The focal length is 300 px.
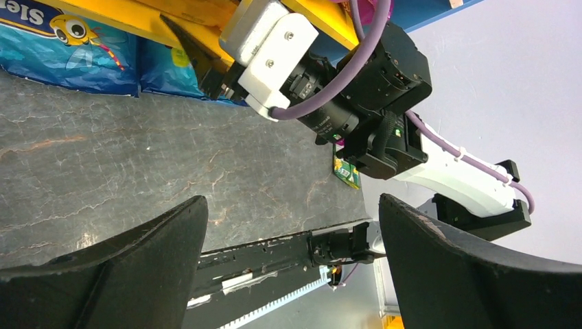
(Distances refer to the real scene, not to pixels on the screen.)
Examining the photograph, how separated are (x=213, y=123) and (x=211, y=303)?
0.301m

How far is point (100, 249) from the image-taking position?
0.276ft

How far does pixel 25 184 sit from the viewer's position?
31.0 centimetres

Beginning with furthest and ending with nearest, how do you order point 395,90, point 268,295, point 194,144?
point 268,295 > point 194,144 > point 395,90

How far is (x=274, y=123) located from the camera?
2.218 feet

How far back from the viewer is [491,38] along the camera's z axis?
32.82 inches

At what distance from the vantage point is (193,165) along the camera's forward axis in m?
0.483

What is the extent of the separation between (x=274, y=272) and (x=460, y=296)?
542 millimetres

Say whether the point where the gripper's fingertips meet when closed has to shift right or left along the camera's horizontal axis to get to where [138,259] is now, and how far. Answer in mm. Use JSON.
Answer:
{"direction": "left", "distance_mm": 43}

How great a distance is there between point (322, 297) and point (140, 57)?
0.607m

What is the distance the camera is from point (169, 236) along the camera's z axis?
0.344ft

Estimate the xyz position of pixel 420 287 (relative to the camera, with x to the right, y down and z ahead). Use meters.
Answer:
(0.042, 0.042, 0.101)

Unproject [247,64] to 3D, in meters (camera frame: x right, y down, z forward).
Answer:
(-0.029, -0.061, 0.178)

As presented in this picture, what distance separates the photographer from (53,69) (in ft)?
1.047

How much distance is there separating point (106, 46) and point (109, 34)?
1.6 cm

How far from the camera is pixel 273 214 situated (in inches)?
24.32

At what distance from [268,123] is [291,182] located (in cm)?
14.6

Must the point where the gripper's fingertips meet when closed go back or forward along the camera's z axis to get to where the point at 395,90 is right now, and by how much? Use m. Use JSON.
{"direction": "forward", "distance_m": 0.085}

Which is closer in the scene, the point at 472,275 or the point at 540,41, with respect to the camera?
the point at 472,275

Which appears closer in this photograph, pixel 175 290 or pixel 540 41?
pixel 175 290

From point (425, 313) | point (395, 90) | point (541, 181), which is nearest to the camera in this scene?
point (425, 313)

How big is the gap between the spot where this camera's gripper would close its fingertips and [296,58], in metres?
0.094

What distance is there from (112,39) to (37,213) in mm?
216

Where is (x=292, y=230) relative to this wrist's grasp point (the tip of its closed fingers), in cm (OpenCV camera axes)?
(-0.6, 12.5, 50.6)

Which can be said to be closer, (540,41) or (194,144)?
(194,144)

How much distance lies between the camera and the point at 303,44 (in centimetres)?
18.5

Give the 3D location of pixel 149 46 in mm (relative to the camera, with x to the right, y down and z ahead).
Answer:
(-205, -167, 414)
